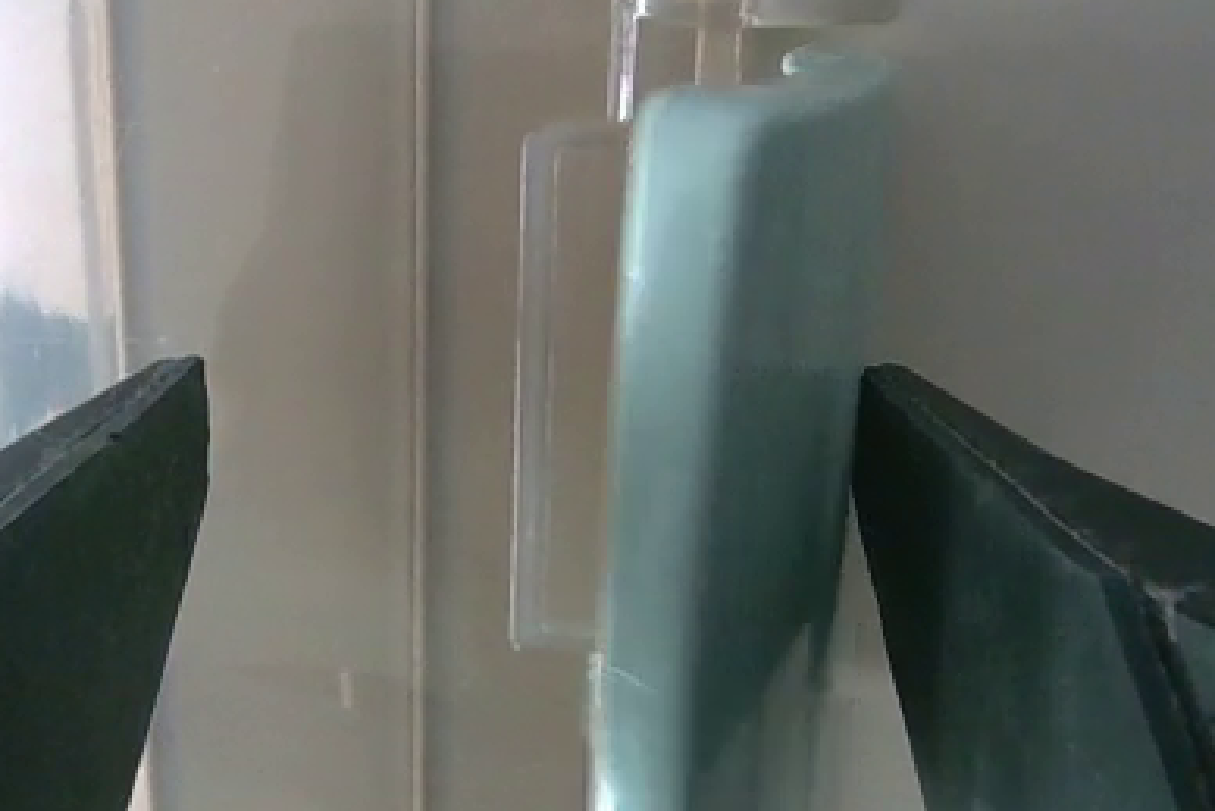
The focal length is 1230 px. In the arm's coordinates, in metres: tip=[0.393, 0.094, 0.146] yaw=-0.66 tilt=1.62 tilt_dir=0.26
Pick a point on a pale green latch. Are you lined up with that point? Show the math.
Pale green latch: at (731, 537)
Going straight down, the gripper lands at: (1127, 430)
Error right in the picture ≈ 0.001 m
Error up in the picture ≈ -0.040 m
Picture right, in the arm's axes = (cos(yaw), sin(yaw)) = (cos(-0.66), sin(-0.66)) = (0.790, -0.613)
Picture up, in the arm's axes = (-sin(yaw), cos(yaw)) = (0.613, 0.790)
Move = error right * picture right + error up * picture up = 0.001 * (0.790, -0.613) + (-0.040) * (0.613, 0.790) = (-0.024, -0.032) m
Target = tip + move = (0.393, 0.094) + (-0.024, -0.032) = (0.369, 0.062) m
Distance to move = sqrt((-0.024)^2 + (-0.032)^2) = 0.040 m
Lined up (within 0.02 m)? 0.040 >= 0.02, so no
